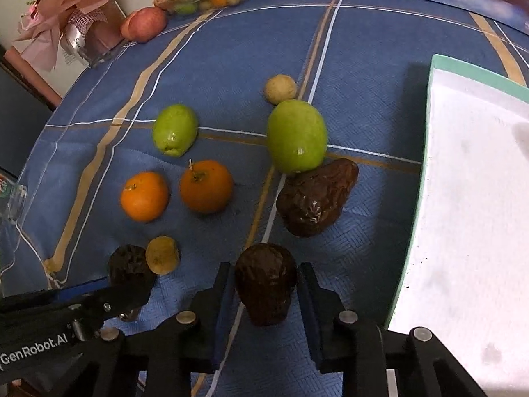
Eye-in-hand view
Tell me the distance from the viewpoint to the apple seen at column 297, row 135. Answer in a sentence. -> It's roughly 14.0 cm from the lens.
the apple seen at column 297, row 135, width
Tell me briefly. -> The apple seen at column 297, row 135: about 3.6 cm.
